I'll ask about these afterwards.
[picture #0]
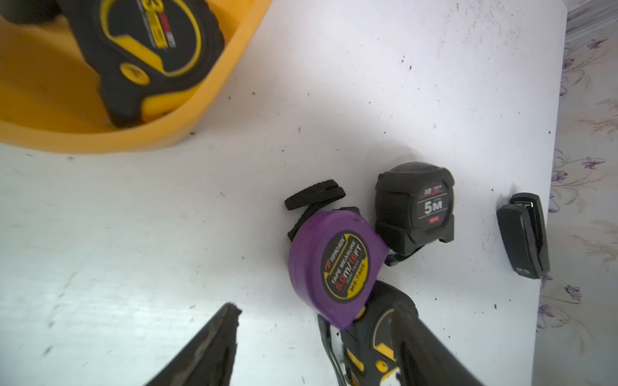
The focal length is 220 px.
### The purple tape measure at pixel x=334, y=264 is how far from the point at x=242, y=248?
About 2.5 in.

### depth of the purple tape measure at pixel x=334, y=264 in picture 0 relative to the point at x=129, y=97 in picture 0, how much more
About 1.6 in.

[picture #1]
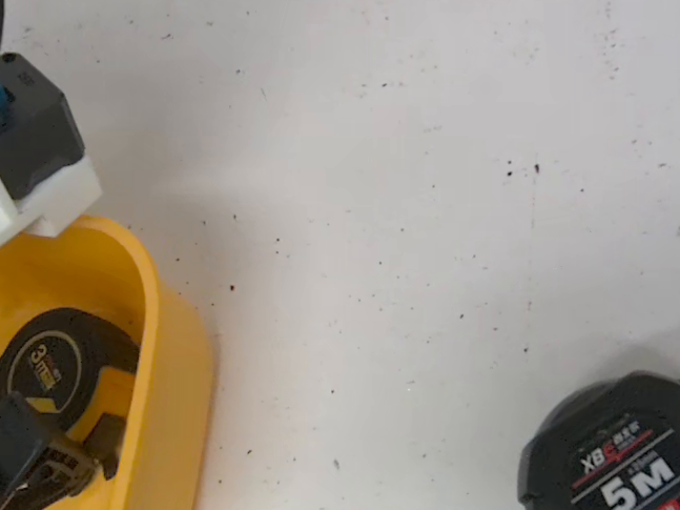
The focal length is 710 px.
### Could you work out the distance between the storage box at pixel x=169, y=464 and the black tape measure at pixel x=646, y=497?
About 6.8 in.

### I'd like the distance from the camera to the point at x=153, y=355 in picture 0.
About 5.1 in.

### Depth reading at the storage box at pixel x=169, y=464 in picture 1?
About 10.6 in.

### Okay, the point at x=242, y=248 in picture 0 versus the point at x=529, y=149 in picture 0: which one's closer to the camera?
The point at x=242, y=248 in picture 0.

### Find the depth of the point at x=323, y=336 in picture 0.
About 6.9 in.

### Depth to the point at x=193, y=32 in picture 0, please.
About 4.3 in.

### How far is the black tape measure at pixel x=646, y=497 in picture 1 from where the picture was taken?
About 8.1 in.

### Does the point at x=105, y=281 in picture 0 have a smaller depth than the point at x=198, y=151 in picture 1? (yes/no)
Yes.

